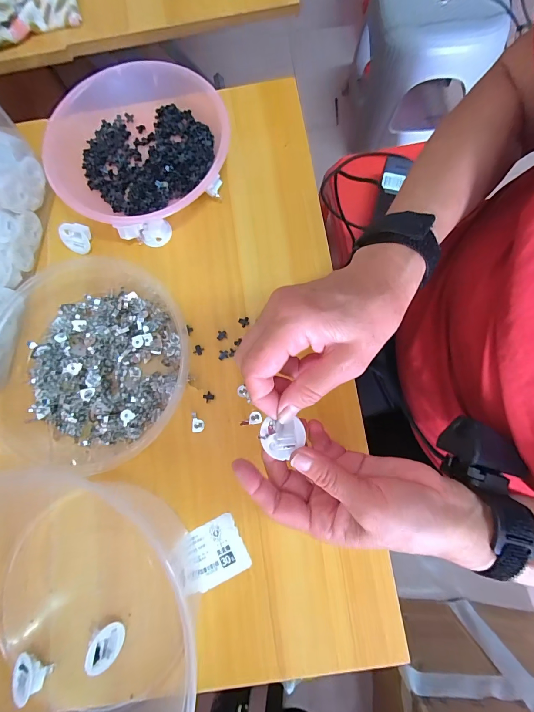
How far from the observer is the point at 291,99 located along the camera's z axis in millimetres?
394

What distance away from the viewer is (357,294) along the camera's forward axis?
0.643 feet

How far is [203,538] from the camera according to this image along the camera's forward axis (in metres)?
0.30

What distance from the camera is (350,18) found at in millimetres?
998

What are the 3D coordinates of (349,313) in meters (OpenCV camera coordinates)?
(0.049, -0.025, 0.192)

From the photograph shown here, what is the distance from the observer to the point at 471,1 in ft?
2.04

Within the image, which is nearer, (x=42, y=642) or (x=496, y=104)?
(x=496, y=104)

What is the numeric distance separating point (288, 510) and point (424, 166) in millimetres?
279

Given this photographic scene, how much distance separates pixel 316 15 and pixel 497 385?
4.328 feet

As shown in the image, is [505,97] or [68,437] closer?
[505,97]

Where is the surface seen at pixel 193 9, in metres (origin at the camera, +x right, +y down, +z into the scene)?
(-0.116, -0.552, 0.520)

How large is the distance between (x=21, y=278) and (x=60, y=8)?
0.35 m

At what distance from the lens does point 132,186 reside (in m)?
0.37

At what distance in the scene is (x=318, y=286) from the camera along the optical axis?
201 mm

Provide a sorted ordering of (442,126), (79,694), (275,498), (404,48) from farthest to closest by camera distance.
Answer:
(404,48) > (79,694) > (442,126) > (275,498)

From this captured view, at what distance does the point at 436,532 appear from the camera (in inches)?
7.89

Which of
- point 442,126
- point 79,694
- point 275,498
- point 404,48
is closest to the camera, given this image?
point 275,498

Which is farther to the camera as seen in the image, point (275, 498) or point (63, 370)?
point (63, 370)

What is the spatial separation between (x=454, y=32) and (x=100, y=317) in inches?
34.14

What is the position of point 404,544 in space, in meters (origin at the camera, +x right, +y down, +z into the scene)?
(0.086, 0.116, 0.202)

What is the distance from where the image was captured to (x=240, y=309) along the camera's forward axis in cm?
33.7

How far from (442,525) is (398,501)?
0.03m

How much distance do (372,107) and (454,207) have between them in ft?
3.23
